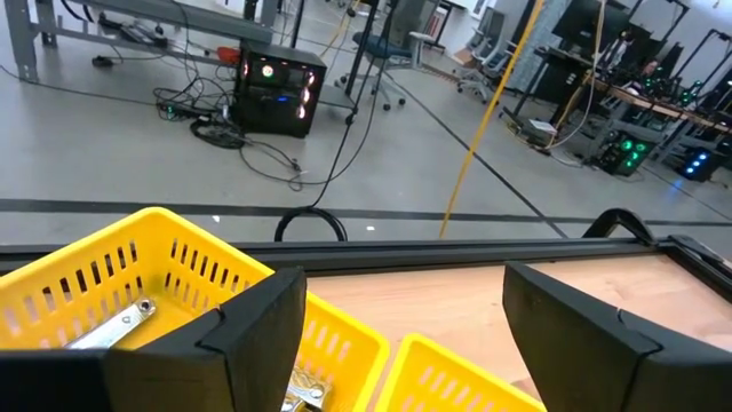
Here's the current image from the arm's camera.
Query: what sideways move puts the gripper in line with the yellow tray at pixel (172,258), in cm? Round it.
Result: Best guess: 12 cm left.
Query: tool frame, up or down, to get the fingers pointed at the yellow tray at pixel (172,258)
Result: In the tool frame, pointing straight at the yellow tray at pixel (172,258) requires the gripper to move down.
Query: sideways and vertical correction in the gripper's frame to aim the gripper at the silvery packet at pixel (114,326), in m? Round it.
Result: Move the gripper 0.15 m left and 0.07 m down.
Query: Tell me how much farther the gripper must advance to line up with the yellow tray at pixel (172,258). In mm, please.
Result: Close to 95 mm.
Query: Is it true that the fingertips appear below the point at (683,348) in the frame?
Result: No.
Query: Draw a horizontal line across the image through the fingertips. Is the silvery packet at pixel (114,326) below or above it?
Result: The silvery packet at pixel (114,326) appears below the fingertips in the image.
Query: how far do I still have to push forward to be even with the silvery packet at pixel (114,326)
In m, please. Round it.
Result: Roughly 0.07 m ahead of the tips.
